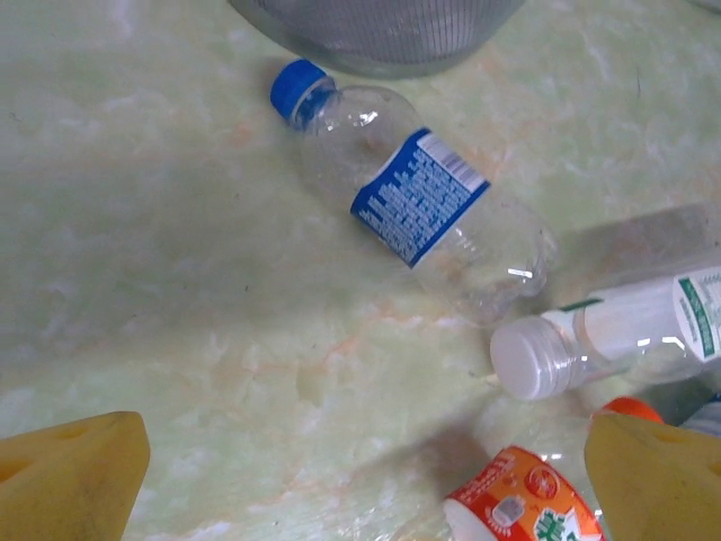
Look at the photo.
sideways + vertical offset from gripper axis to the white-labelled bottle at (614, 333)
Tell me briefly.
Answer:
It's 13cm right and 6cm down.
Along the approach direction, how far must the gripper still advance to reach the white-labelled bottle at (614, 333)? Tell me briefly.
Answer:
I'd say 11cm.
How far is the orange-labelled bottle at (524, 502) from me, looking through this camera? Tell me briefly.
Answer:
Around 18cm.
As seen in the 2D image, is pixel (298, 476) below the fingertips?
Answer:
Yes.
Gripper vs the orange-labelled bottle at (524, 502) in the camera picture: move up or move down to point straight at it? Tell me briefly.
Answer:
Down, in the image.
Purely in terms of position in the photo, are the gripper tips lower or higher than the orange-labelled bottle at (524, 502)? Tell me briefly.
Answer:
In the photo, the gripper tips appear higher than the orange-labelled bottle at (524, 502).
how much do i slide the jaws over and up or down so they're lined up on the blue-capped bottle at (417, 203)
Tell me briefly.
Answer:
The move is 2cm right and 0cm up.
